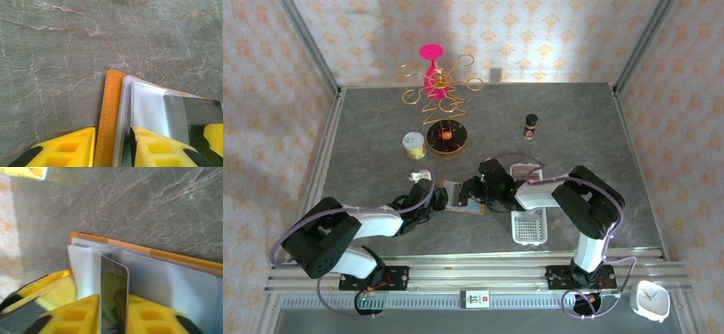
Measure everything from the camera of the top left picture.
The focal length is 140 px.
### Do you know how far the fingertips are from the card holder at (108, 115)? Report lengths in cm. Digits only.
1.5

